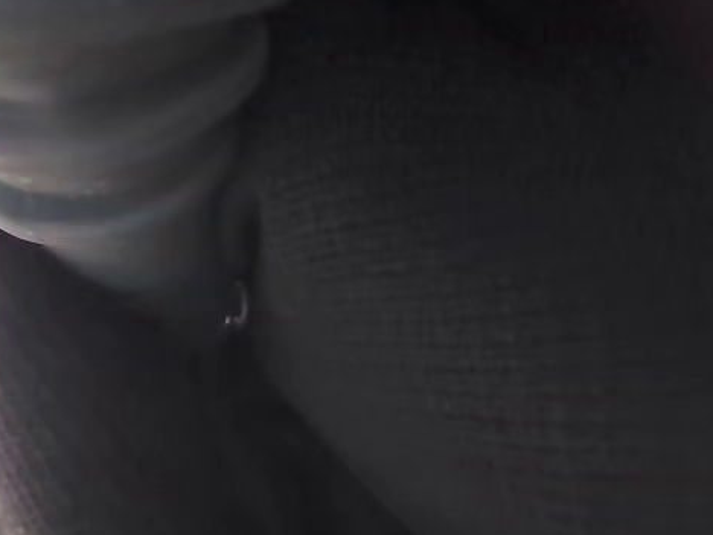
1. Looking at this photo, what's the depth of pixel (709, 403), in inches?
From the viewpoint of this photo, pixel (709, 403) is 2.2 in away.
2. Estimate the distance from the camera to pixel (710, 61). Report lengths in inches.
The camera depth at pixel (710, 61) is 2.7 in.
3. Estimate the distance from the camera to pixel (37, 400). Report lengths in inches.
Seen from the camera, pixel (37, 400) lies at a depth of 2.3 in.
4. From this vantage point, how far off is pixel (616, 406), in inches?
The picture puts pixel (616, 406) at a depth of 2.2 in.
5. Calculate the distance from pixel (142, 115) to pixel (710, 61). Report lengths in inches.
As the crow flies, pixel (142, 115) to pixel (710, 61) is 2.9 in.
6. From where this photo was taken, how far away is pixel (142, 115), in inches?
Measured from the camera, pixel (142, 115) is 2.2 in away.
7. From the camera, how far is pixel (689, 390), in inches?
Pixel (689, 390) is at a depth of 2.2 in.
